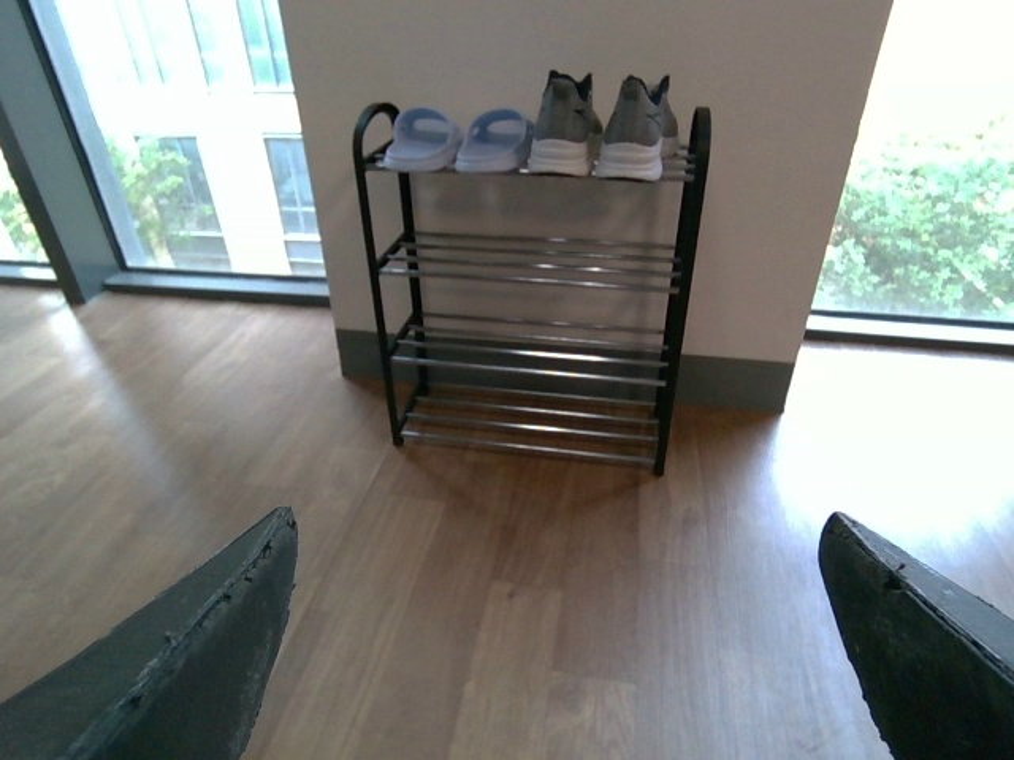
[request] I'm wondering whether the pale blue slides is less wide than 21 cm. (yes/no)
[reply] Yes.
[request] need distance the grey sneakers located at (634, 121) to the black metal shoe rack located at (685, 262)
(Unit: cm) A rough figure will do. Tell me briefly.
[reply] Close to 23 cm.
